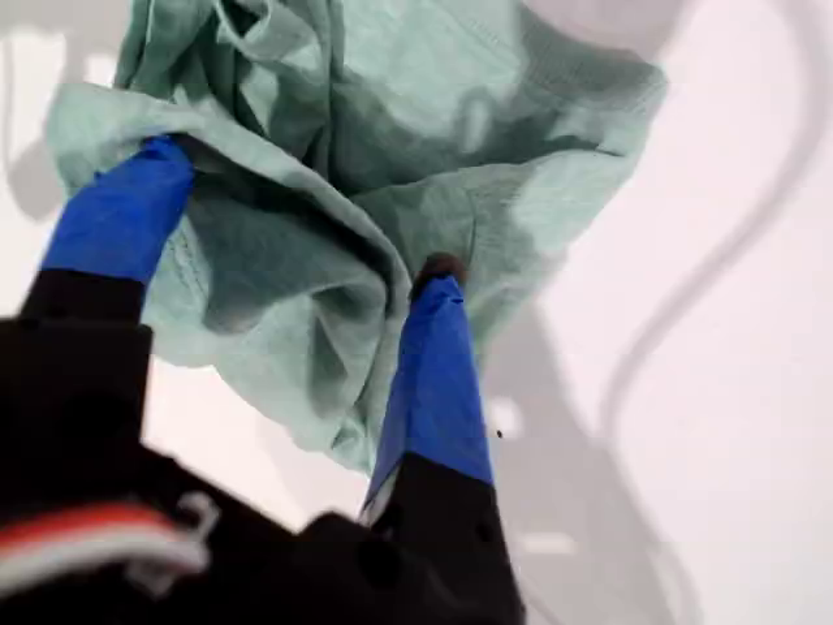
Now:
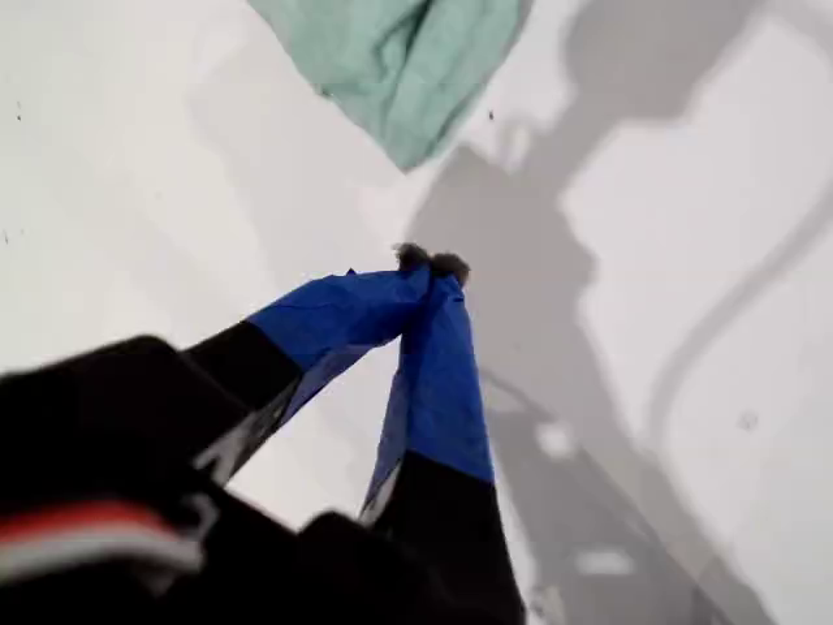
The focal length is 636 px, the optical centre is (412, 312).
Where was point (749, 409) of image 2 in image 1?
out of view
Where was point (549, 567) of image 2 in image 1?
out of view
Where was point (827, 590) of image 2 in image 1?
out of view
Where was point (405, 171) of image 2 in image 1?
hidden
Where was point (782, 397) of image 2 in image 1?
out of view
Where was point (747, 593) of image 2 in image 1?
out of view
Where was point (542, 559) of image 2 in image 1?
out of view
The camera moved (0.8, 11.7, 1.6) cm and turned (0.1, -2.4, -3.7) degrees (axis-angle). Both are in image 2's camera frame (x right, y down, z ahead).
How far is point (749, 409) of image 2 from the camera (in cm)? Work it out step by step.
Same point in image 1: out of view, so can't triangulate
Depth by eye ≈ 21.1 cm
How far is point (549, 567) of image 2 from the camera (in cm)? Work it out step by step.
Same point in image 1: out of view, so can't triangulate
Depth by eye ≈ 25.8 cm
